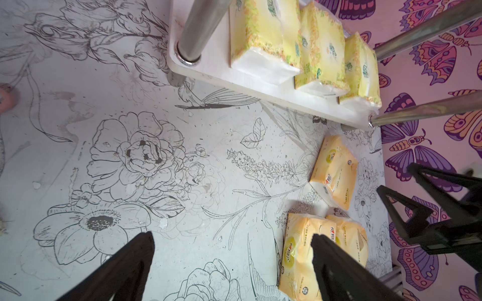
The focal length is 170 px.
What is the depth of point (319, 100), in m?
0.312
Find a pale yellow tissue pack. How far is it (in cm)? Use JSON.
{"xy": [263, 21], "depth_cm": 18.6}
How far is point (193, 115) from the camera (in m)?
0.250
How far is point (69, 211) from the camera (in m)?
0.172
